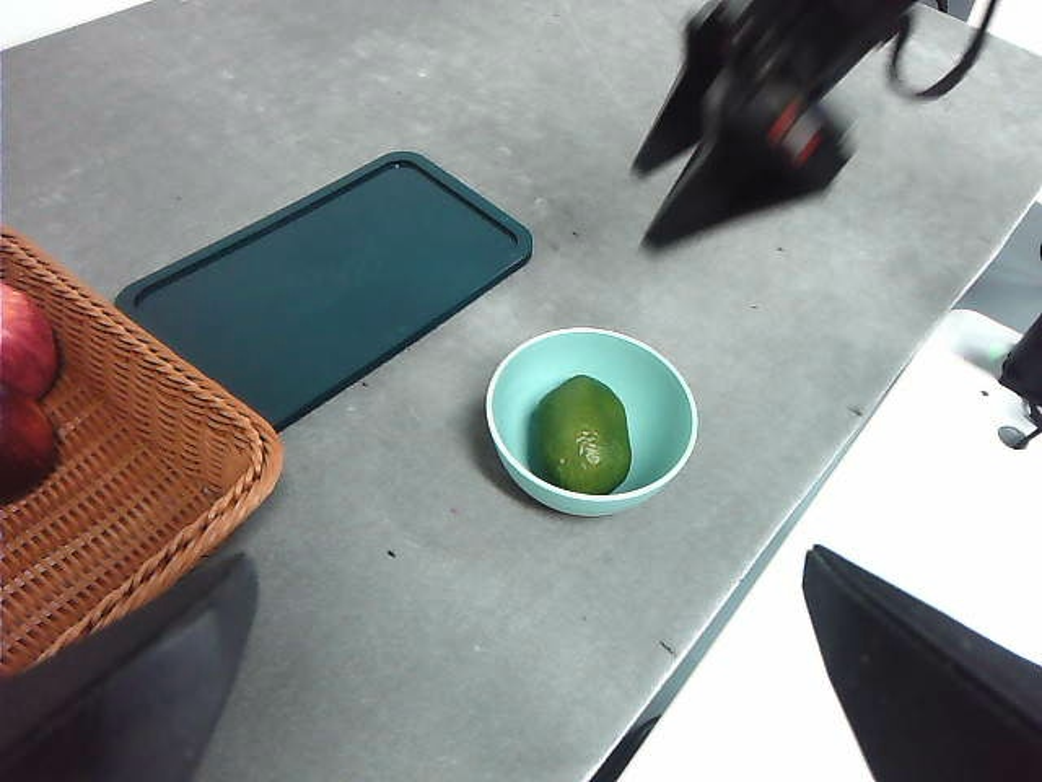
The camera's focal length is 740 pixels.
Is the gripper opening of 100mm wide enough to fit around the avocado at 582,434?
Yep.
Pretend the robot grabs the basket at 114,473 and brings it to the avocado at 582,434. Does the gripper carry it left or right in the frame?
right
